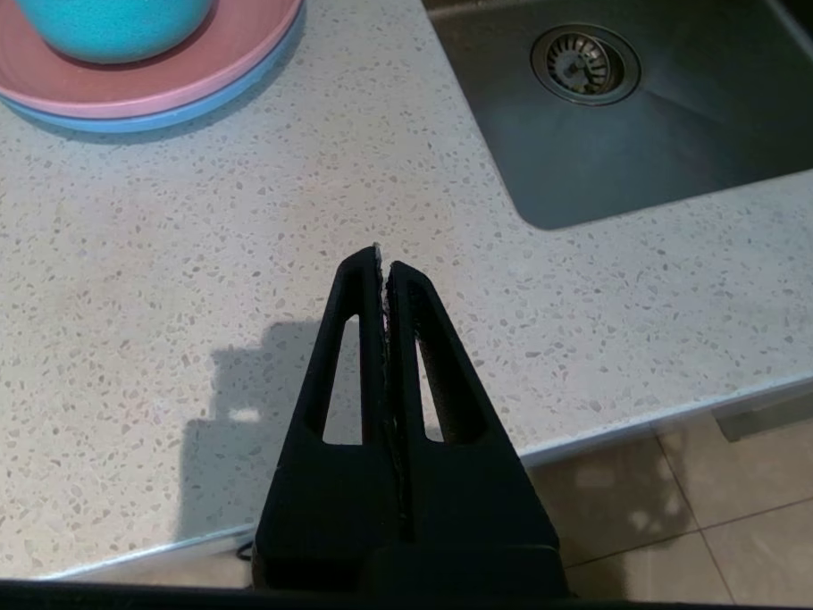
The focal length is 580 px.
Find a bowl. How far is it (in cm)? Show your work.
Pixel: (106, 8)
Opposite edges: (25, 15), (205, 15)
Size in pixels = 205 - 25 = 180 px
Physical size ≈ 8.9 cm
Depth = focal length * physical size / size in pixels = 580 * 8.9 / 180 = 28.7 cm
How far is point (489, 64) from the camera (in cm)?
63.8
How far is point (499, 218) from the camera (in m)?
0.296
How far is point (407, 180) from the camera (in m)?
0.305
